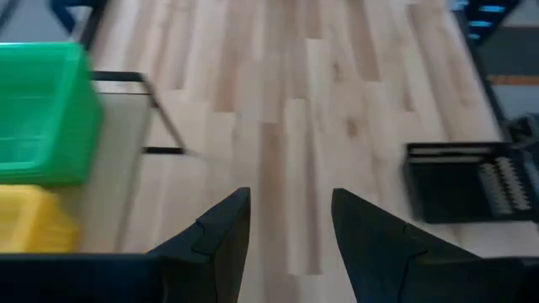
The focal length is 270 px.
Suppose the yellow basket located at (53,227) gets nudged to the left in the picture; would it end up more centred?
No.

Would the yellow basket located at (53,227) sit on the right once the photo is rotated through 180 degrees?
Yes.

